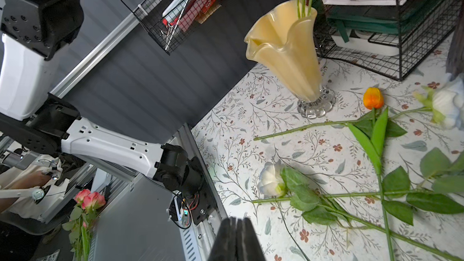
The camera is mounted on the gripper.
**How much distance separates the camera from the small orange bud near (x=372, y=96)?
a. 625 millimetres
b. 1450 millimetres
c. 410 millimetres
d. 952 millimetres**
c.

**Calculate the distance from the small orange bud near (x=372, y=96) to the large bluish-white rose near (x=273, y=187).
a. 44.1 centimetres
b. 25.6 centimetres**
b.

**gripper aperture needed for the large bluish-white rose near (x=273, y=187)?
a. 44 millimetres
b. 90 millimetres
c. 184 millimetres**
a.

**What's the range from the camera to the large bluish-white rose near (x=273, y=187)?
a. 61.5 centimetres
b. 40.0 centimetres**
b.

